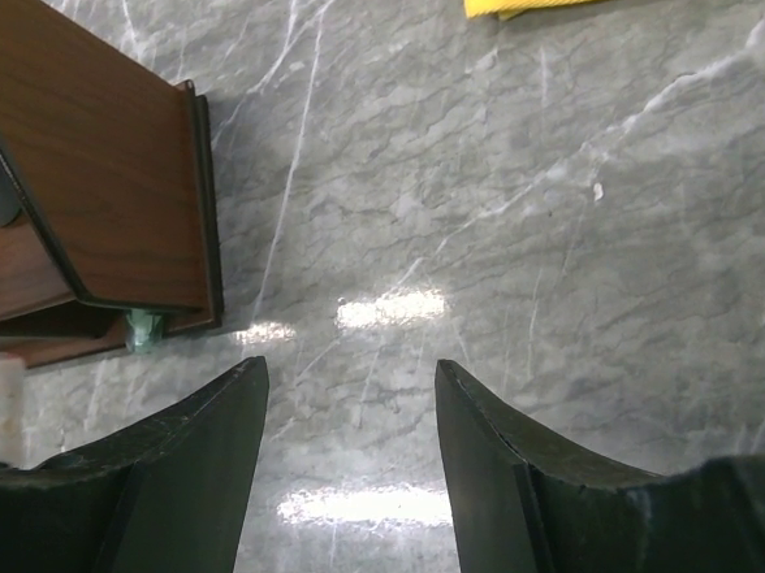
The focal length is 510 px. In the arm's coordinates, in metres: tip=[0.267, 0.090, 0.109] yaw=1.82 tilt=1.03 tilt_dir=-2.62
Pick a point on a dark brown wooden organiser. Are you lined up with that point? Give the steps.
Dark brown wooden organiser: pixel (100, 147)
Where the gripper would land if it went straight down: (444, 366)
Offset right in the picture ≈ -0.135 m
Offset up in the picture ≈ 0.099 m
Picture right, in the arm's axes = (cos(yaw), sin(yaw)) = (cos(1.82), sin(1.82)) = (-0.247, 0.969)
Picture up, in the arm's axes = (-sin(yaw), cos(yaw)) = (-0.969, -0.247)
Move = offset right * picture right + offset up * picture up = -0.135 * (-0.247, 0.969) + 0.099 * (-0.969, -0.247) = (-0.063, -0.155) m
Target = tip + move = (0.267, 0.090) + (-0.063, -0.155) = (0.204, -0.065) m
Length of the move = sqrt((-0.063)^2 + (-0.155)^2) = 0.167 m
Lined up (within 0.02 m)? 0.167 >= 0.02, so no
